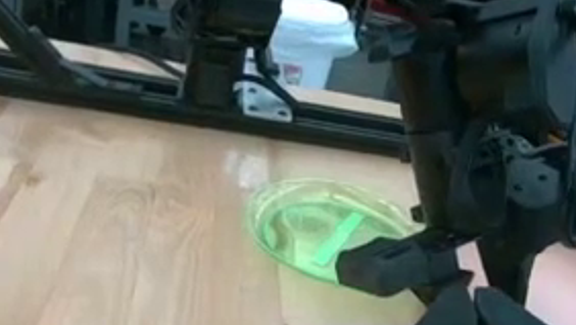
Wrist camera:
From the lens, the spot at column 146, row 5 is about 2811 mm away.
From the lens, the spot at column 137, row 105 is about 661 mm away.
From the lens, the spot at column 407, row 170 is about 674 mm away.
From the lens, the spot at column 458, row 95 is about 380 mm away.
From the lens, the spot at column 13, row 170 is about 532 mm away.
